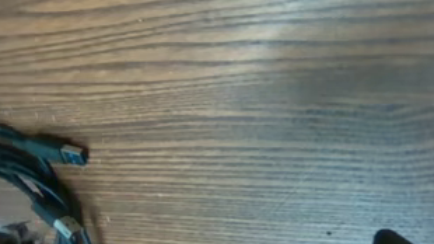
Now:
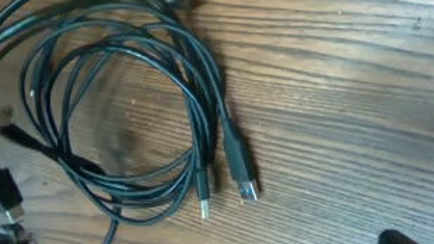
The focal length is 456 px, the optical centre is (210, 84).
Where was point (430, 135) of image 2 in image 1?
[244, 115]
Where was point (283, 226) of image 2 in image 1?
[149, 232]
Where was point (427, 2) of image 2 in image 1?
out of view
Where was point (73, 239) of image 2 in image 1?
out of view
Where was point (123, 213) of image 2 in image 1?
out of view
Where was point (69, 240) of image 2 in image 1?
out of view
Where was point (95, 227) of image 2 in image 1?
out of view
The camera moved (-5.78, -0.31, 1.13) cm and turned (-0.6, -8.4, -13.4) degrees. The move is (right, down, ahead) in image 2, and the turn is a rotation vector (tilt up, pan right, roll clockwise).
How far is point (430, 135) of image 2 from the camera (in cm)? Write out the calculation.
Match in image 1: (244, 115)
Lens distortion: small
Corrected for the turn = (244, 115) rotated by (0.6, 8.4, 13.4) degrees = (304, 126)
Disparity in x = 304 - 430 = -126 px
Pixels from centre = 304 - 210 = 94 px
Depth = (focal length × move right - pixels from centre × move ahead) / disparity = (456 × (-5.78) - 94 × 1.13) / (-126) = (-2635.68 - 106.22) / (-126) = -2741.9 / (-126) = 21.8 cm
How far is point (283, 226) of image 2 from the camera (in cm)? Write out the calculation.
Match in image 1: (149, 232)
Lens distortion: small
Corrected for the turn = (149, 232) rotated by (0.6, 8.4, 13.4) degrees = (184, 215)
Disparity in x = 184 - 283 = -99 px
Pixels from centre = 184 - 210 = -26 px
Depth = (focal length × move right - pixels from centre × move ahead) / disparity = (456 × (-5.78) - (-26) × 1.13) / (-99) = (-2635.68 - (-29.38)) / (-99) = -2606.3 / (-99) = 26.3 cm
